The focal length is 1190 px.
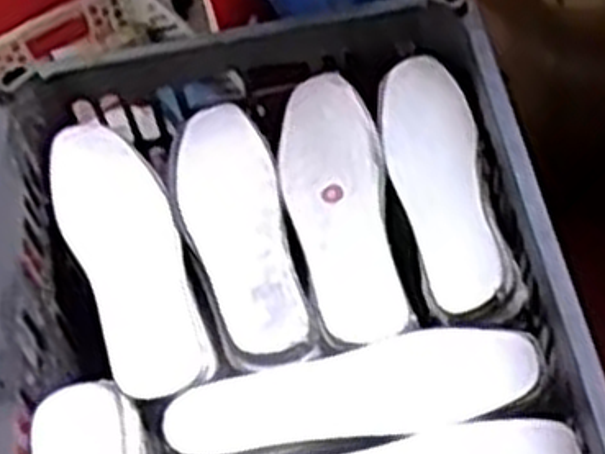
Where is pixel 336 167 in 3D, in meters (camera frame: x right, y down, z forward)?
(0.025, -0.041, 0.846)

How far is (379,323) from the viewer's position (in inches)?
29.92

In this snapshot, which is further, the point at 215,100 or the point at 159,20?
the point at 159,20

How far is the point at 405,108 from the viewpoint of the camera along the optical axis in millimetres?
866

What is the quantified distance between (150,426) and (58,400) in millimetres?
62

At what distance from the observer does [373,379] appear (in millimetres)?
738

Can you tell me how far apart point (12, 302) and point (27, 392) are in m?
0.058

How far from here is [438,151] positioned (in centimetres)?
82.9

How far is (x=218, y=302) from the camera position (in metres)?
0.786

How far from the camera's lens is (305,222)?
32.50 inches

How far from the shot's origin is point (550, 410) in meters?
0.697

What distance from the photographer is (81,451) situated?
72.8 cm

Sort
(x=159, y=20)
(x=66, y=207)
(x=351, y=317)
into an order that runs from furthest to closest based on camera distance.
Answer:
1. (x=159, y=20)
2. (x=66, y=207)
3. (x=351, y=317)

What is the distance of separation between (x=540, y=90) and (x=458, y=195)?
0.154 metres

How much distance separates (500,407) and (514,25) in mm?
336

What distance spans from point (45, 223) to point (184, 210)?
109 mm

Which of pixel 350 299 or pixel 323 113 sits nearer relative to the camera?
pixel 350 299

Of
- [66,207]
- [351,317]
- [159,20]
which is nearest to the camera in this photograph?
[351,317]

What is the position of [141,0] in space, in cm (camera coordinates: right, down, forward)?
(-15.7, -22.4, 122.8)

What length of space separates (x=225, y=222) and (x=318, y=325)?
0.364 ft

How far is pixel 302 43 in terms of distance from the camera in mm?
876

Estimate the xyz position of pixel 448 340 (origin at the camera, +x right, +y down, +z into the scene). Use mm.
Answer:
(91, 71, 744)
